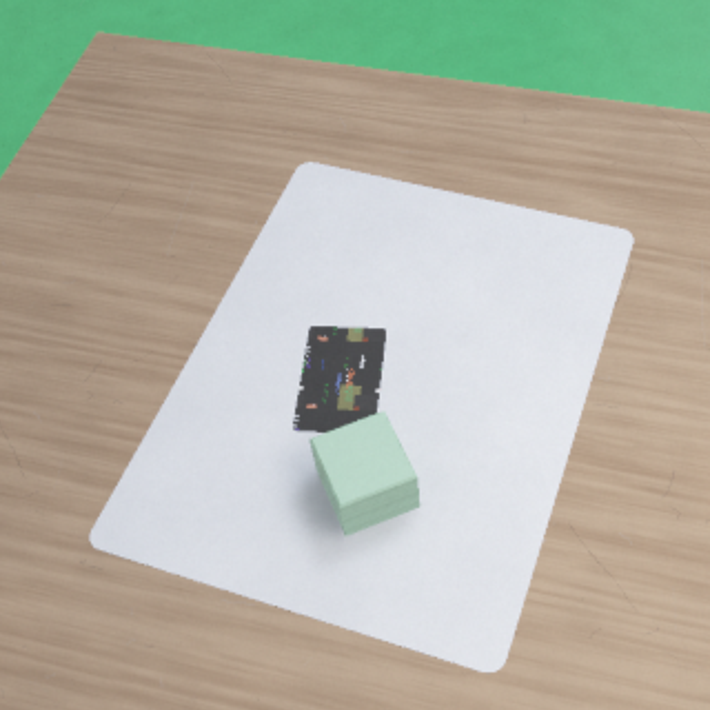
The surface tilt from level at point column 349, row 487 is 1 degree.
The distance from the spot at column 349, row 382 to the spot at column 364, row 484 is 108 millimeters.
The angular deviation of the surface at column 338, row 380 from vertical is 90 degrees.
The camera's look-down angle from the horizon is 53 degrees.
